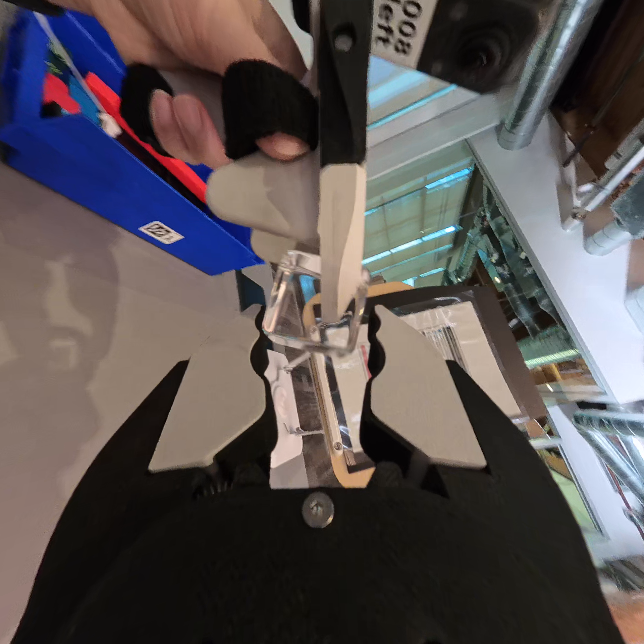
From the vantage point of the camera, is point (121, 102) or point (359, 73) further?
point (121, 102)

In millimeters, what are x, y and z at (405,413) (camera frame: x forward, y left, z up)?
(73, -23, -25)

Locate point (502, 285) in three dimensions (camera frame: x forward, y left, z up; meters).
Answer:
(4.098, -2.735, 0.547)

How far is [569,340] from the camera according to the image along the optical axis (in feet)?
10.206

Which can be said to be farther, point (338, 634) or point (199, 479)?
point (199, 479)

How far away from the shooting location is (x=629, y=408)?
247.4 cm

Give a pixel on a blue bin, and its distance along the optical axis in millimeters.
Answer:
(87, 167), 247 millimeters

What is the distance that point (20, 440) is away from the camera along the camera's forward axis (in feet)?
0.640

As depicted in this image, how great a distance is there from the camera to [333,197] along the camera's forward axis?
0.091m

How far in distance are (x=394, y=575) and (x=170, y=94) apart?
0.611 feet

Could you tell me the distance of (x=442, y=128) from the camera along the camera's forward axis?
2.985m

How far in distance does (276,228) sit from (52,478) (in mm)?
264

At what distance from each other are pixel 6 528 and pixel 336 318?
0.262 metres

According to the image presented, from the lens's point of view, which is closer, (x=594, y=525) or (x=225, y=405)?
(x=225, y=405)

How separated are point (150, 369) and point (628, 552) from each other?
15.496 feet

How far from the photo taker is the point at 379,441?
2.81 inches

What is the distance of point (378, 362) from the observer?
0.334 ft

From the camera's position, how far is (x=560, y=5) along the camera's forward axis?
1.802 m
